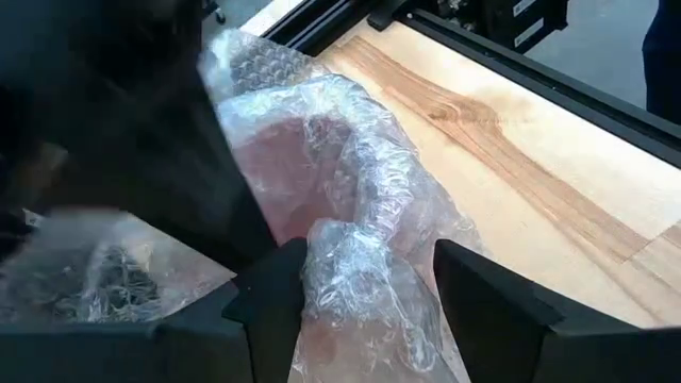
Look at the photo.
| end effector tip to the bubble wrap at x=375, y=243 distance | 8 mm |
